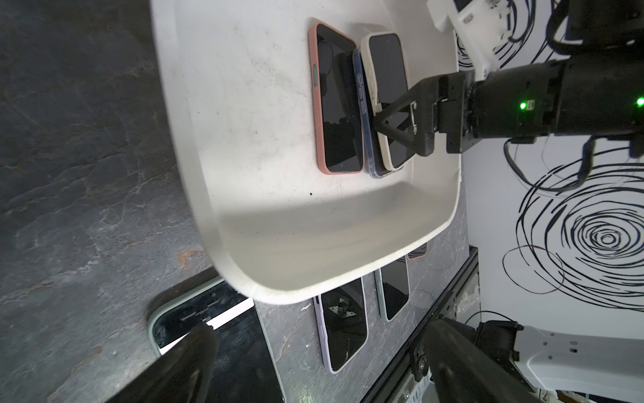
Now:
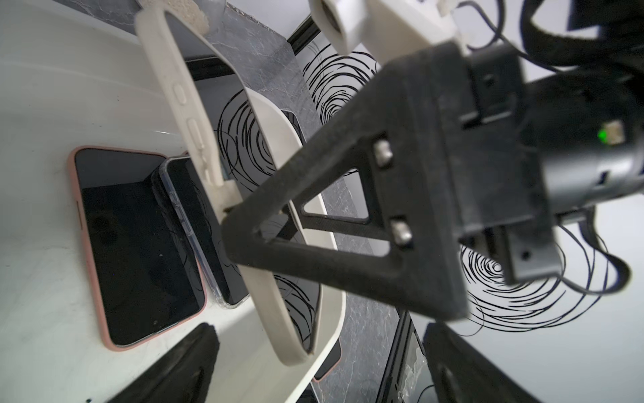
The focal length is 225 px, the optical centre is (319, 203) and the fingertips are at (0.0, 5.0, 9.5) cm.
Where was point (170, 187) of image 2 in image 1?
[359, 69]
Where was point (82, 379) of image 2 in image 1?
[309, 181]
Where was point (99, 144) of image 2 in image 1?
[326, 22]
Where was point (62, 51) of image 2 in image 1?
out of view
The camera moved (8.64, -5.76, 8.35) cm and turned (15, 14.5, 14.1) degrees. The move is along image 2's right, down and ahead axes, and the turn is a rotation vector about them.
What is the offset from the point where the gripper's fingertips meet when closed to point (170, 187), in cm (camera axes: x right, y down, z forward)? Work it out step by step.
Match in image 1: (359, 69)
Lens distortion: small
With the camera's turn undone = (359, 69) rotated by (-15, -14.5, -14.1) degrees = (277, 140)
Disparity in x = 277 - 170 = 107 px
Pixels from centre = 277 - 319 = -42 px
Depth = (focal length × move right - pixels from centre × move ahead) / disparity = (225 × 8.64 - (-42) × 8.35) / 107 = (1944 - (-350.7)) / 107 = 2294.7 / 107 = 21.4 cm
Right of the camera = (x - centre x) × depth / focal length = (170 - 319) × 21.4 / 225 = -14.2 cm
Down from the camera = (y - centre y) × depth / focal length = (187 - 203) × 21.4 / 225 = -1.5 cm
From the fingertips = (right, down, depth) - fingertips = (-14.2, -1.5, 21.4) - (0.0, 5.0, 9.5) = (-14.2, -6.5, 11.9) cm
Is that point where the fingertips would close? no
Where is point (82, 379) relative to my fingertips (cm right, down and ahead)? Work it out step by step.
Match in image 1: (309, 181)
Lens distortion: small
With the camera's turn undone = (309, 181) rotated by (-15, -14.5, -14.1) degrees = (252, 251)
Disparity in x = 252 - 82 = 170 px
Pixels from centre = 252 - 319 = -67 px
Depth = (focal length × move right - pixels from centre × move ahead) / disparity = (225 × 8.64 - (-67) × 8.35) / 170 = (1944 - (-559.45)) / 170 = 2503.45 / 170 = 14.7 cm
Right of the camera ≈ -15.6 cm
Down from the camera ≈ 10.8 cm
From the fingertips = (right, down, depth) - fingertips = (-15.6, 10.8, 14.7) - (0.0, 5.0, 9.5) = (-15.6, 5.8, 5.2) cm
Is that point where the fingertips would close? no
